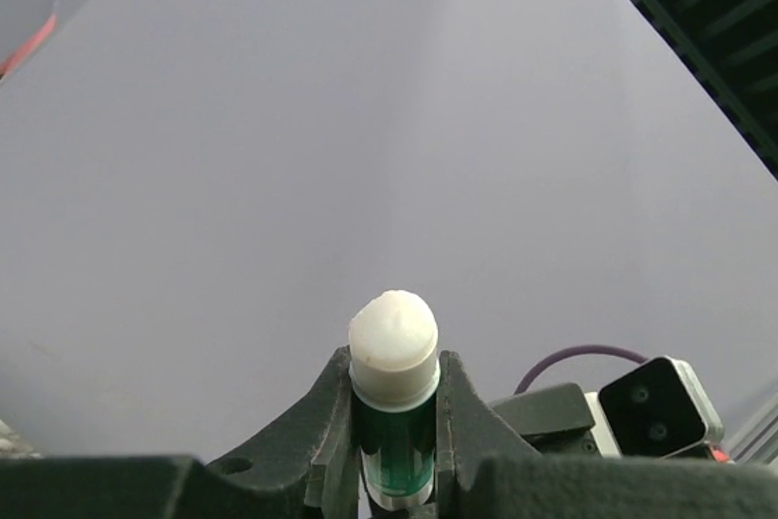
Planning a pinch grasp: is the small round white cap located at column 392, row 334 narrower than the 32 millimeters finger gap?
yes

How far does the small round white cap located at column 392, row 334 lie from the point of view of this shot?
Its depth is about 4 inches.

